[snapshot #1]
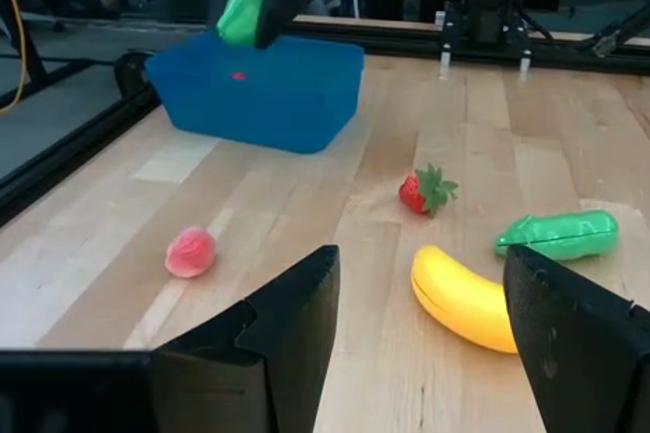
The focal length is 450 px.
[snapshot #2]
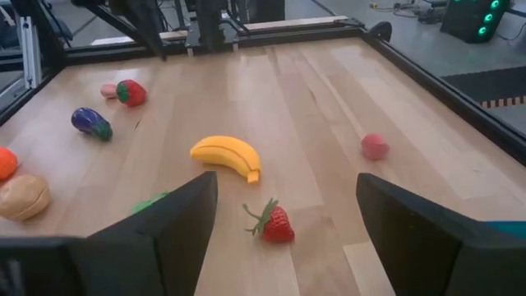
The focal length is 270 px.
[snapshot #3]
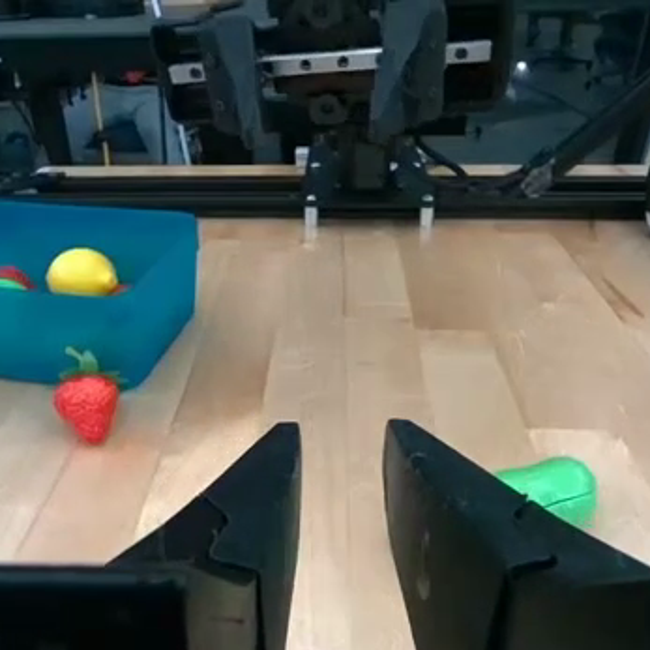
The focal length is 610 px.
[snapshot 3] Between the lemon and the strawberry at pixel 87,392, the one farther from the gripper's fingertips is the lemon.
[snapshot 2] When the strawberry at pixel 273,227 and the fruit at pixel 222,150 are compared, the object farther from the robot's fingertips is the fruit.
